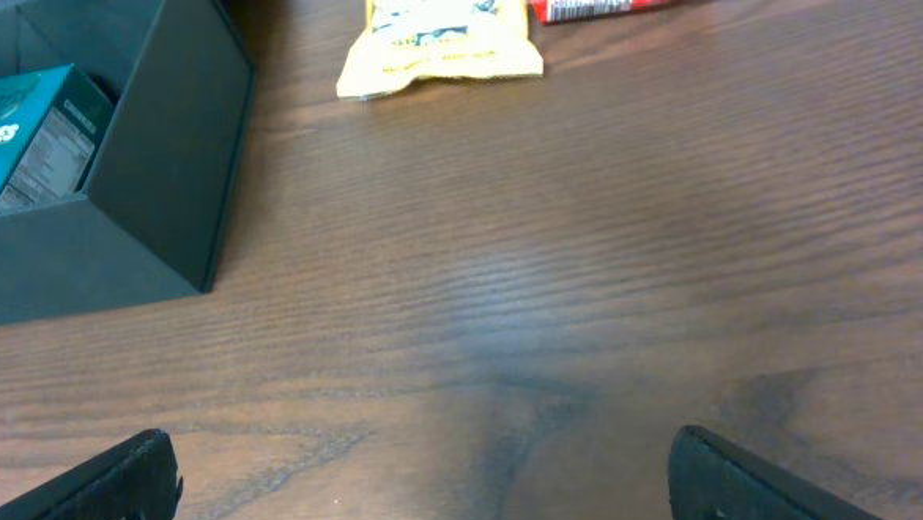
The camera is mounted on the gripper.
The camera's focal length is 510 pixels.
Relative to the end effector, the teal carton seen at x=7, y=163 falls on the left.
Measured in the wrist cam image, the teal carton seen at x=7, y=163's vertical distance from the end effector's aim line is 1.4cm up.
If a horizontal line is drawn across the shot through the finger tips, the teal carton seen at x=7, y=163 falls above it.
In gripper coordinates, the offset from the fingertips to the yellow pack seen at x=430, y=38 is 0.7cm to the right, 7.6cm up and 23.4cm forward.
